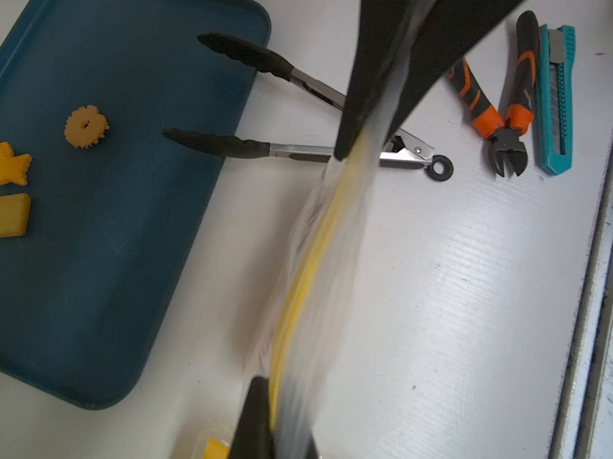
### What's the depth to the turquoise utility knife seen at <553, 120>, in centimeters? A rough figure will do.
30 centimeters

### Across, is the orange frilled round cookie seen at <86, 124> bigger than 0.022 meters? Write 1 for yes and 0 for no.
1

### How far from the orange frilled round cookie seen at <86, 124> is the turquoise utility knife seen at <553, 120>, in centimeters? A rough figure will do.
44 centimeters

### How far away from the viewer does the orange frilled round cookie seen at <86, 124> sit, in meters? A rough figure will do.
0.32 meters

